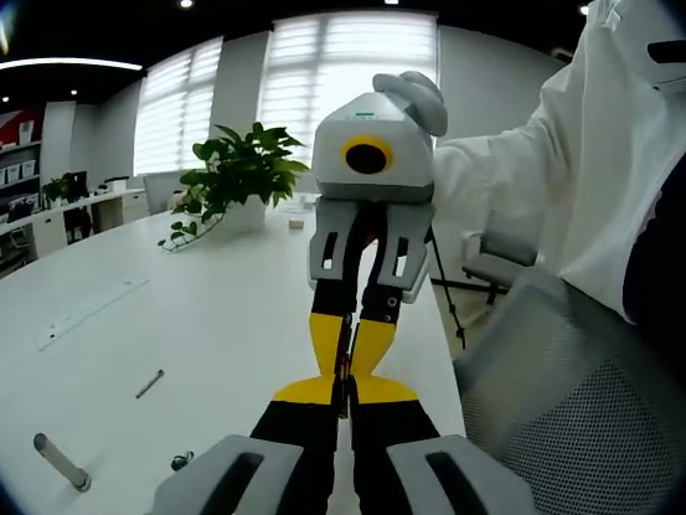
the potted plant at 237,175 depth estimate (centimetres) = 70.7
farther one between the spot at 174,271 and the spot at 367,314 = spot at 174,271
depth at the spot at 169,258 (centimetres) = 55.3
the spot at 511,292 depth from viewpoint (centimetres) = 26.9
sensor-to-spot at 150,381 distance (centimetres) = 21.6
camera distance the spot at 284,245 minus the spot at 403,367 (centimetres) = 42.4
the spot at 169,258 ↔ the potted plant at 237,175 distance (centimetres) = 31.4
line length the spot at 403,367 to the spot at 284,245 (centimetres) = 51.7
